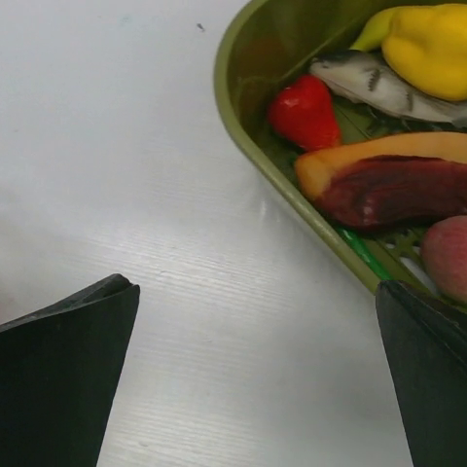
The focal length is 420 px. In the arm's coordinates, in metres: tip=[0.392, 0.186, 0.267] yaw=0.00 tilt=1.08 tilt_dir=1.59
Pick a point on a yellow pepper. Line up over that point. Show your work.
Yellow pepper: pixel (441, 41)
Where the gripper would land: (267, 307)
Error right in the picture ≈ 0.138 m
Error up in the picture ≈ 0.202 m
Picture right, in the arm's axes = (cos(yaw), sin(yaw)) = (cos(0.00), sin(0.00)) = (1.000, 0.000)
Picture up, in the arm's axes = (-sin(yaw), cos(yaw)) = (0.000, 1.000)
Move = error right * picture right + error up * picture up = 0.138 * (1.000, 0.000) + 0.202 * (0.000, 1.000) = (0.138, 0.202) m
New position = tip + move = (0.392, 0.186) + (0.138, 0.202) = (0.530, 0.388) m
Distance to move = sqrt(0.138^2 + 0.202^2) = 0.245 m
Lined up to begin with (within 0.02 m)? 0.245 >= 0.02, so no
